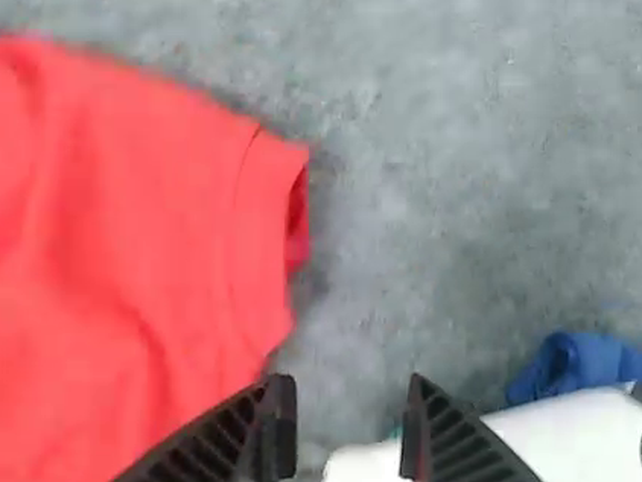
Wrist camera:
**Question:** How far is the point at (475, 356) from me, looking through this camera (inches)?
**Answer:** 10.2

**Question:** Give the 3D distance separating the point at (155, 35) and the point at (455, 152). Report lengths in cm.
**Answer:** 11.4

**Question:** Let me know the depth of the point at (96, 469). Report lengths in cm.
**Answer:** 23.3

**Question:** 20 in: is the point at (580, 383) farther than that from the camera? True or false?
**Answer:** False

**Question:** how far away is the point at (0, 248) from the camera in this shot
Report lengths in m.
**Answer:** 0.231

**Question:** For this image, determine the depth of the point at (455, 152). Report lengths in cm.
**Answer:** 26.0

